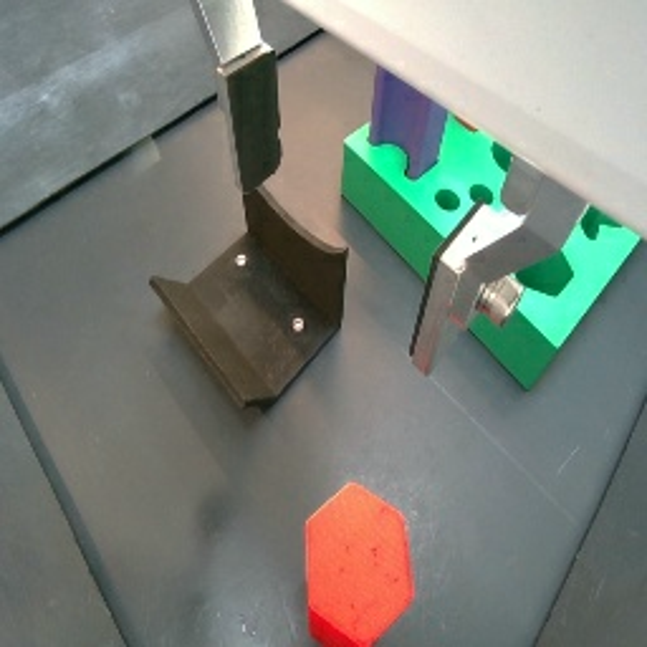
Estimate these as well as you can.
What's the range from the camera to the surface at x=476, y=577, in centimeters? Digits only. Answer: 25.8
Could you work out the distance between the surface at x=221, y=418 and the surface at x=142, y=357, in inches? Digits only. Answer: 3.2
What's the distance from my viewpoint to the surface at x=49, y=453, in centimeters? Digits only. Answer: 29.1
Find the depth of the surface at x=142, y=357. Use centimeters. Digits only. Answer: 32.8
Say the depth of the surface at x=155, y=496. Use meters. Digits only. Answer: 0.279
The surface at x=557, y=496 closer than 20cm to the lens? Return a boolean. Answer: false
